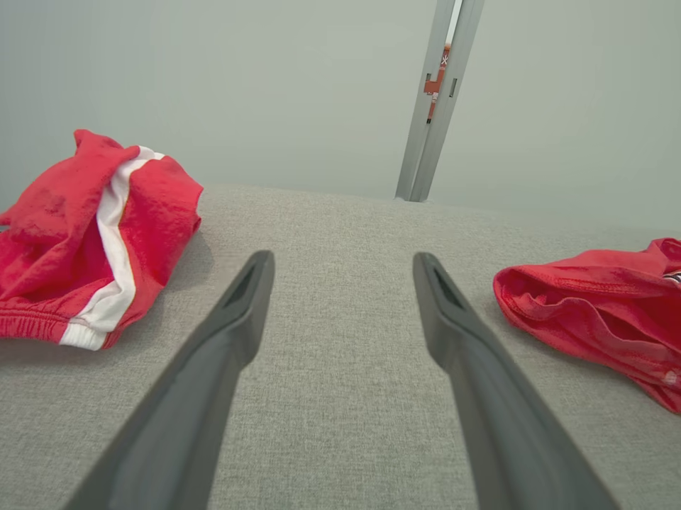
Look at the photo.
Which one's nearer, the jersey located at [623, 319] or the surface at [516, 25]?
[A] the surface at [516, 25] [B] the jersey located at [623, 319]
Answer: B
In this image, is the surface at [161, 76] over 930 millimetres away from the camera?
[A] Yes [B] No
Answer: B
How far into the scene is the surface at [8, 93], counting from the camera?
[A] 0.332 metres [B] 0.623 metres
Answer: B
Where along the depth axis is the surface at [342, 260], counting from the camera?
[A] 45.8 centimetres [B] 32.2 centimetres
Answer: B
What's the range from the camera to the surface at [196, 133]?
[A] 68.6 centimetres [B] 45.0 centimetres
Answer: A
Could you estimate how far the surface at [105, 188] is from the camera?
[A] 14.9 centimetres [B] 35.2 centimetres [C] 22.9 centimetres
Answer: C
